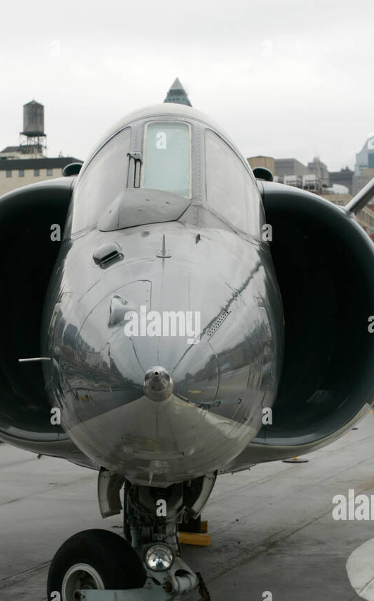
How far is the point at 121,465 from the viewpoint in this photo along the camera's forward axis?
443 centimetres

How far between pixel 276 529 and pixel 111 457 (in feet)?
22.1

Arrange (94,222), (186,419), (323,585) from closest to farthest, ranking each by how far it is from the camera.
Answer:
(186,419)
(94,222)
(323,585)

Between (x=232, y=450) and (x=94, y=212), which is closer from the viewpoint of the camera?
(x=232, y=450)

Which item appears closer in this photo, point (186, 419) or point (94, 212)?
point (186, 419)

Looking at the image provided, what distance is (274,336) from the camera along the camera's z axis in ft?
16.5

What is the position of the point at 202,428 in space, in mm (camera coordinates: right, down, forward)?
(73, 615, 4164)

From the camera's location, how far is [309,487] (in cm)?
1370

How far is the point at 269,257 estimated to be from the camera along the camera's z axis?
577cm

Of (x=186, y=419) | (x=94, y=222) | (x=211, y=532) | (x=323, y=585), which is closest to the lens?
(x=186, y=419)

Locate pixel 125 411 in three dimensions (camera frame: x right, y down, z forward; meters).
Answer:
(-0.29, 0.52, 4.08)

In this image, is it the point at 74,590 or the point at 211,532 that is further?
the point at 211,532

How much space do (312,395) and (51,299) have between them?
7.03 ft

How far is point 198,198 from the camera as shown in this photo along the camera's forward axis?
531 centimetres

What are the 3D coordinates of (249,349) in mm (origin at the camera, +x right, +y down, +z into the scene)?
(324, 257, 4527)

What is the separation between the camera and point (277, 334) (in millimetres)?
5226

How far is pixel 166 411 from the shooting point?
398cm

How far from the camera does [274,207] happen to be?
21.2ft

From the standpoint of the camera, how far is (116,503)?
20.8 feet

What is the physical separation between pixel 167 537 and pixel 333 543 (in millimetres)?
4502

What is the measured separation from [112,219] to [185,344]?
4.29 ft

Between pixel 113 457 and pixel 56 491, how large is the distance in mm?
9123

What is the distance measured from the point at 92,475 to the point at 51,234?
338 inches
